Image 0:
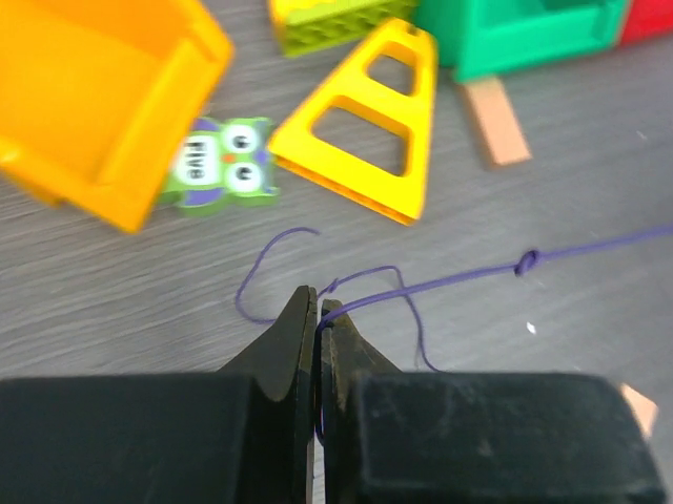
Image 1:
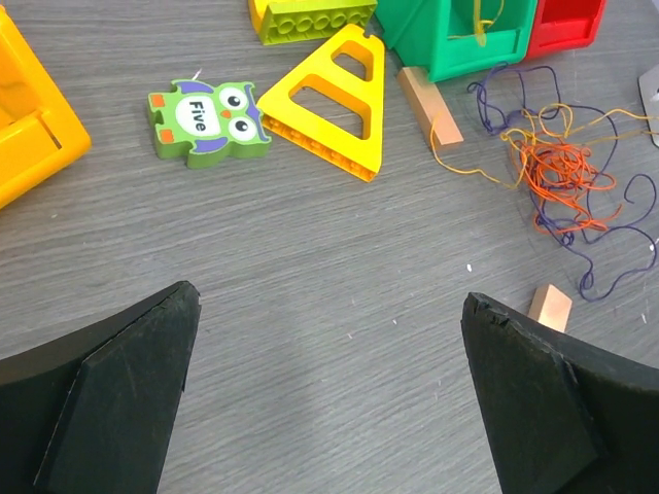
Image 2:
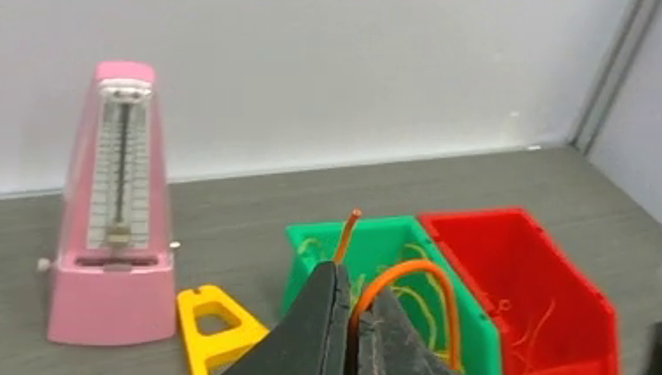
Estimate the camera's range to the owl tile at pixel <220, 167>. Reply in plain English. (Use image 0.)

The picture puts the owl tile at pixel <220, 167> at a depth of 24.8 cm.

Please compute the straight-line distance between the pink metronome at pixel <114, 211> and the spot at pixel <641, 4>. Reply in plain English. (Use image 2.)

The real-world distance between the pink metronome at pixel <114, 211> and the spot at pixel <641, 4> is approximately 70.8 cm.

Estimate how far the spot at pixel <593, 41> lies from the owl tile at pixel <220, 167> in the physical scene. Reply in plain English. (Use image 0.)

distance from the owl tile at pixel <220, 167> to the spot at pixel <593, 41> is roughly 25.4 cm

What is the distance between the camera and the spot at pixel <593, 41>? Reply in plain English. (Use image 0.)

The z-distance from the camera to the spot at pixel <593, 41> is 29.8 cm.

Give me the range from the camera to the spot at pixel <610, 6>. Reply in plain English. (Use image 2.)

The distance from the camera to the spot at pixel <610, 6> is 92.4 cm.

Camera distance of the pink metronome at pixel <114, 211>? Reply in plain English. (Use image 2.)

From the lens, the pink metronome at pixel <114, 211> is about 52.9 cm away.

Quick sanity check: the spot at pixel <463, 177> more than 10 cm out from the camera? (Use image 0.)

yes

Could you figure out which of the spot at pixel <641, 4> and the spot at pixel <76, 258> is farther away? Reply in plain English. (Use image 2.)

Comparing the spot at pixel <76, 258> and the spot at pixel <641, 4>, the more distant object is the spot at pixel <641, 4>.

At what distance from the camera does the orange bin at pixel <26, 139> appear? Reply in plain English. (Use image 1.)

The distance between the camera and the orange bin at pixel <26, 139> comes out to 21.4 cm.

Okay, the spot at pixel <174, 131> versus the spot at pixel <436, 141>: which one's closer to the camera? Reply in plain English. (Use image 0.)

The spot at pixel <174, 131> and the spot at pixel <436, 141> differ in depth, and the closer of them is the spot at pixel <174, 131>.

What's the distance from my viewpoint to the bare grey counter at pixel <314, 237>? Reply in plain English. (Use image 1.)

The camera depth at the bare grey counter at pixel <314, 237> is 29.7 cm.

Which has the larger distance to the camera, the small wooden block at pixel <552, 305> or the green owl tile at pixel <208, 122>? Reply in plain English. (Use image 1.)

Of the small wooden block at pixel <552, 305> and the green owl tile at pixel <208, 122>, the one with the larger depth is the small wooden block.

